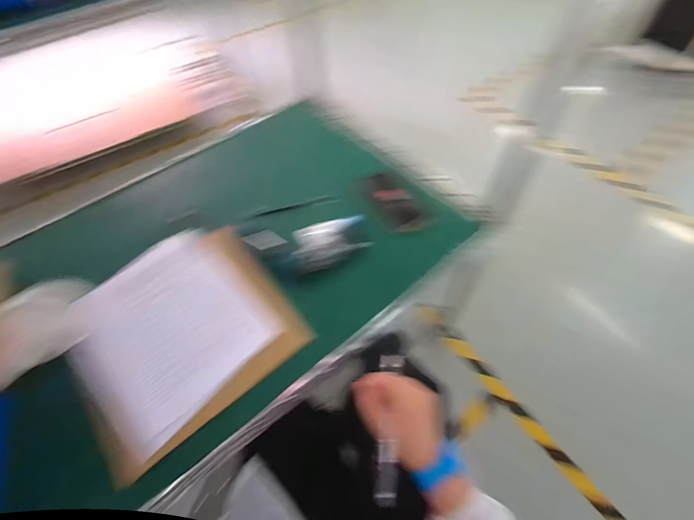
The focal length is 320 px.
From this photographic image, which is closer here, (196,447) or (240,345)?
(196,447)

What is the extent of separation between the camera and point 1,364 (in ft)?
1.624

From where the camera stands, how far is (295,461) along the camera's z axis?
61.1 cm

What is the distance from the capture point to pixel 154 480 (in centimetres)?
41.9

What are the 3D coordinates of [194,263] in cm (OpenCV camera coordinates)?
(-28.2, 0.6, 59.2)

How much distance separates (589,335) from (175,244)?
53.69 inches

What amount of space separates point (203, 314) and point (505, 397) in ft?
3.301

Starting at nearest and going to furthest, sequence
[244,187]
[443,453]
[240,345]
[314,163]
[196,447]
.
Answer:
[443,453] → [196,447] → [240,345] → [244,187] → [314,163]

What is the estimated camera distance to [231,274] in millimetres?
579

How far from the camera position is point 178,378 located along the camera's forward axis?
47.9cm

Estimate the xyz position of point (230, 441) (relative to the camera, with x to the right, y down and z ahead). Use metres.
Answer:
(-0.160, 0.249, 0.442)

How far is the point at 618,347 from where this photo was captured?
3.657 feet

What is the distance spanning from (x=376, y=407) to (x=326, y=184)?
45.17 inches

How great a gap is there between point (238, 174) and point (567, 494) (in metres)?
1.508

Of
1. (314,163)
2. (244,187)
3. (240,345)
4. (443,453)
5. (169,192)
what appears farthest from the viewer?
(314,163)

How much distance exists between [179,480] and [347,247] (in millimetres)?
406

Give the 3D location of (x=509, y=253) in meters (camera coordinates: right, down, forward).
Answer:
(0.703, -0.029, 1.384)

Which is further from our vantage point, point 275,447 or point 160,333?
point 275,447

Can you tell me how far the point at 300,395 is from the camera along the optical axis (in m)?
0.489

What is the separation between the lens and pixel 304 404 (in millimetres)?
637

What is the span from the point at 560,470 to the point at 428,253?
94.1 cm

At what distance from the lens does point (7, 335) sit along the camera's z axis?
489 mm

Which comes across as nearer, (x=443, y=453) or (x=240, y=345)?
(x=443, y=453)
